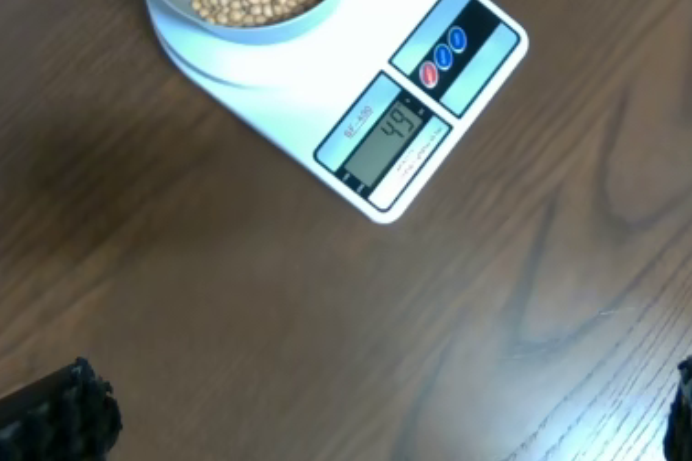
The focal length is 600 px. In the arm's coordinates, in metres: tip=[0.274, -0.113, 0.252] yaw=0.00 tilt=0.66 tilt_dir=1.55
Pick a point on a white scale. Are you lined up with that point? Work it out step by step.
White scale: pixel (365, 96)
Going straight down, the gripper lands at: (384, 345)
Gap right in the picture ~ -0.014 m
Gap up in the picture ~ 0.144 m
Picture right, in the arm's axes = (cos(yaw), sin(yaw)) = (cos(0.00), sin(0.00)) = (1.000, 0.000)
Picture up, in the arm's axes = (-sin(yaw), cos(yaw)) = (0.000, 1.000)
Move = gap right * picture right + gap up * picture up = -0.014 * (1.000, 0.000) + 0.144 * (0.000, 1.000) = (-0.014, 0.144) m
New position = tip + move = (0.274, -0.113) + (-0.014, 0.144) = (0.260, 0.031) m
Length of the move = sqrt((-0.014)**2 + 0.144**2) = 0.145 m
Lined up (within 0.02 m)? 0.145 >= 0.02, so no
